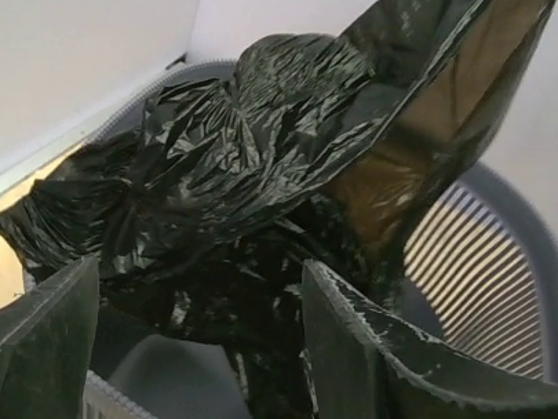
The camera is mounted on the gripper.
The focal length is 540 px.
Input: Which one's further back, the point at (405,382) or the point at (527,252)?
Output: point at (527,252)
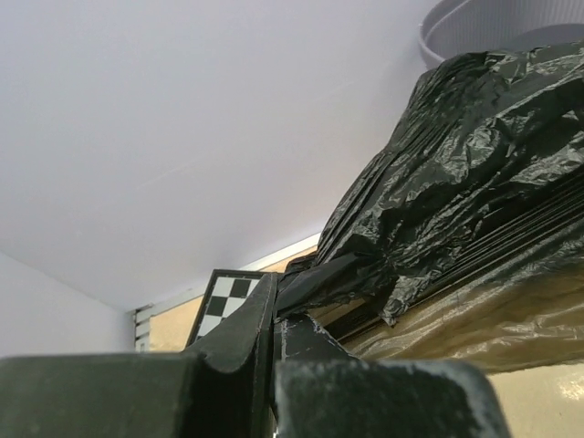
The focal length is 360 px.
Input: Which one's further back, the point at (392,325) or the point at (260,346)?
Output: point at (392,325)
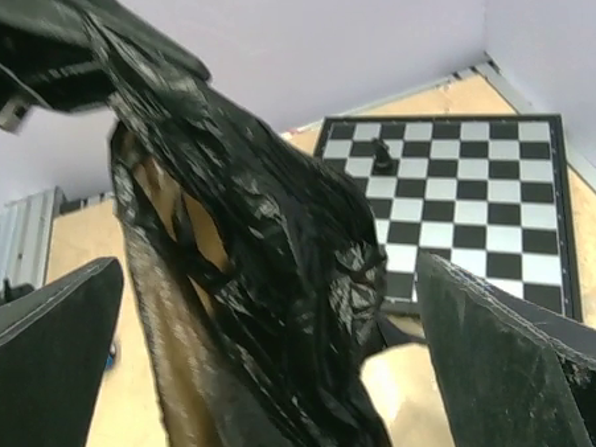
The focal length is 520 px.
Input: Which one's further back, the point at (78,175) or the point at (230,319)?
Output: point at (78,175)
